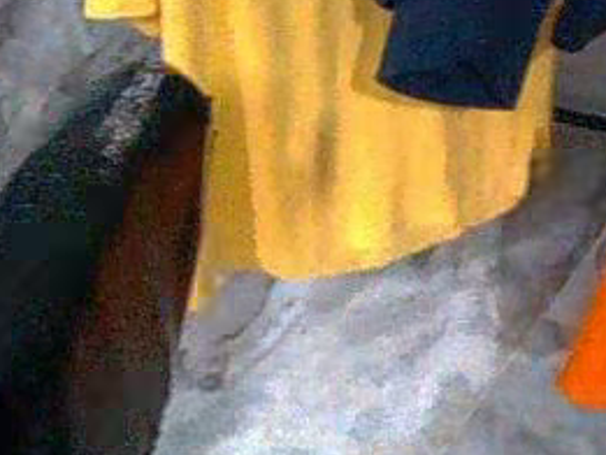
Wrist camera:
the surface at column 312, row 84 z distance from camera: 29.2 inches
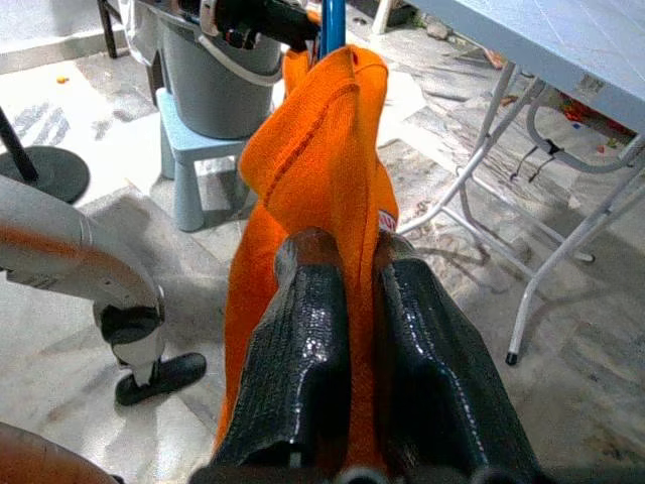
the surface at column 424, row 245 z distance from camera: 49.2 inches
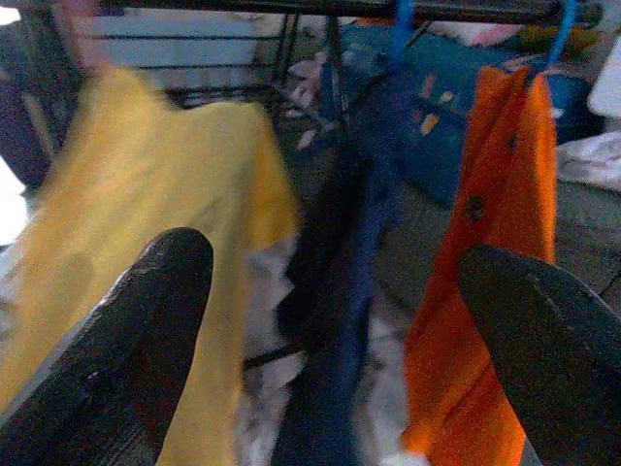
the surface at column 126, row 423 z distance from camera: 2.4 inches
